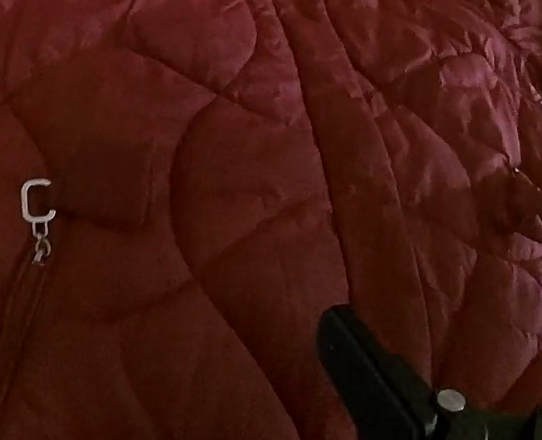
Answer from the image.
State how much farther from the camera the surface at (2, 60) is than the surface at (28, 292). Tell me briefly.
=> Around 0.036 metres, I think.
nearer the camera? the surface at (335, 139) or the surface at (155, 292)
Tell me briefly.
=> The surface at (155, 292) is nearer.
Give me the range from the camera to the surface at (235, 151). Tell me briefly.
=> That's 0.222 metres.
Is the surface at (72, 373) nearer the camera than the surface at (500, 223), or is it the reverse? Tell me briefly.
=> The surface at (72, 373), by the look of it.
